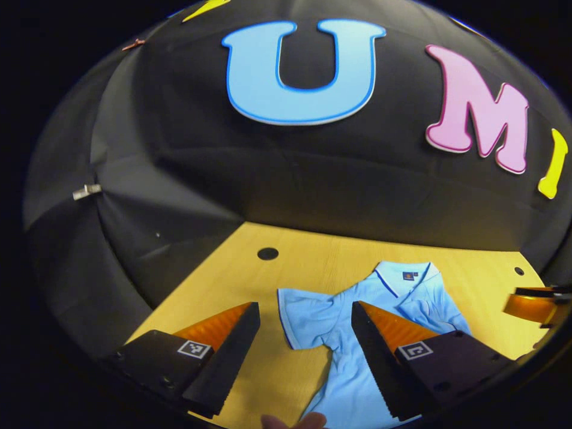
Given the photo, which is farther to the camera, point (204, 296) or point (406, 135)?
point (204, 296)

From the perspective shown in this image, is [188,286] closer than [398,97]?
No

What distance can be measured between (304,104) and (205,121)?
0.226 metres

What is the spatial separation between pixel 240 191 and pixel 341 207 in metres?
0.254

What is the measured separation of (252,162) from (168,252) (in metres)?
0.417

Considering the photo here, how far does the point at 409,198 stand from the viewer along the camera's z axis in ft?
1.170

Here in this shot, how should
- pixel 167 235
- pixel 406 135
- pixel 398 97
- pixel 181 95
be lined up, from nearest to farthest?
pixel 398 97, pixel 406 135, pixel 181 95, pixel 167 235

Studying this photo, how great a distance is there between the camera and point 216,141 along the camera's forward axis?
39.2 centimetres

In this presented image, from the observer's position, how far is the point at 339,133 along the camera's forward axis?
31.9 cm

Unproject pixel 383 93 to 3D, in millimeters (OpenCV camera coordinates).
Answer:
(164, -248, 245)

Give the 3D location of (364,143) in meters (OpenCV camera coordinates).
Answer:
(0.143, -0.153, 0.316)

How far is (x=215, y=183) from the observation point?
472mm

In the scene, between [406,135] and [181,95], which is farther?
[181,95]

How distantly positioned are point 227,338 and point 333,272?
1.203 feet

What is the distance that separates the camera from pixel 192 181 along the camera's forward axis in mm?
483

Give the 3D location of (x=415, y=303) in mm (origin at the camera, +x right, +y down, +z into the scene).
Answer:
(242, 196, 270)

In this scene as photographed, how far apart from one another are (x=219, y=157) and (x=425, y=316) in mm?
578

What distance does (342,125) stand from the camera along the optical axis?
306 millimetres

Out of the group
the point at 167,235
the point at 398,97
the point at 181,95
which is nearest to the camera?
the point at 398,97

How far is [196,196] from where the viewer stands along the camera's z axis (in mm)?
513

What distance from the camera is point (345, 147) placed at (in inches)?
13.11

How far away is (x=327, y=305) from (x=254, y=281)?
17.2 cm

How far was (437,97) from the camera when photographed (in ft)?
0.673
